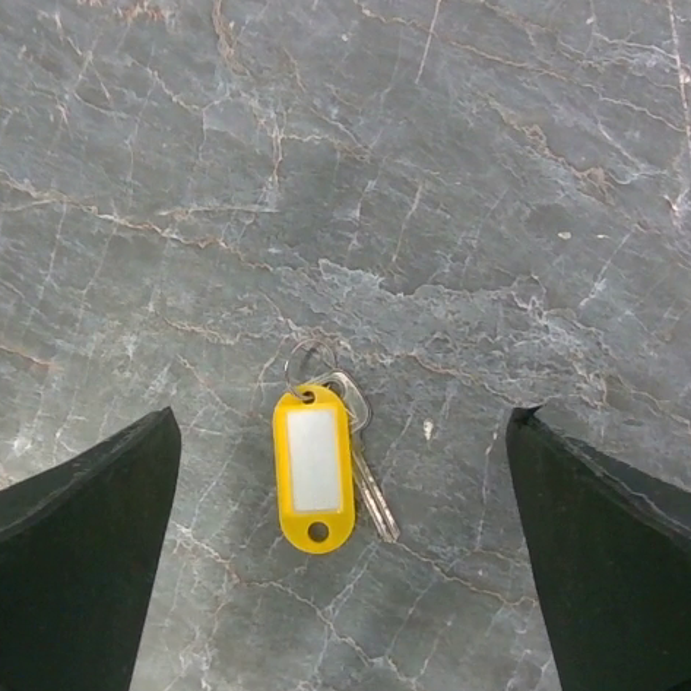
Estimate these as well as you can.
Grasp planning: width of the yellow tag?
2.1 cm.
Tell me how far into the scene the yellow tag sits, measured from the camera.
18.2 cm.
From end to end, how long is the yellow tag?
4.8 cm.
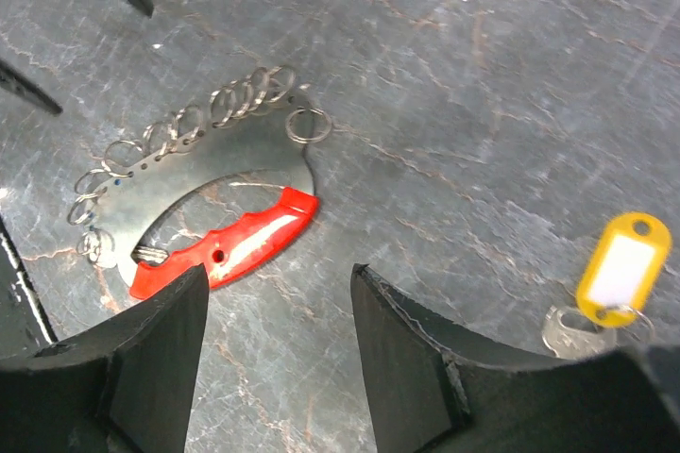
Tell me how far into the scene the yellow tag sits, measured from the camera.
16.1 cm.
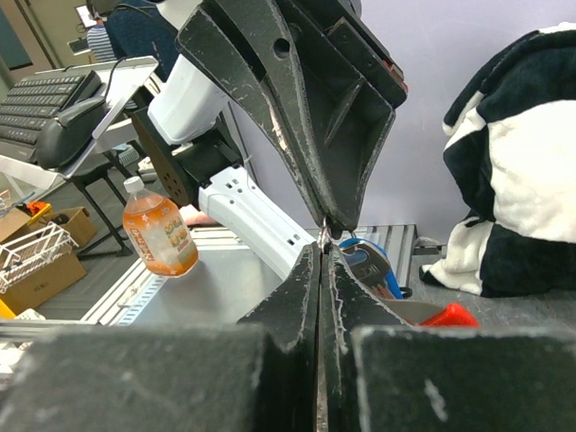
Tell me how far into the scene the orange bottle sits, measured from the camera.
72.4 cm.
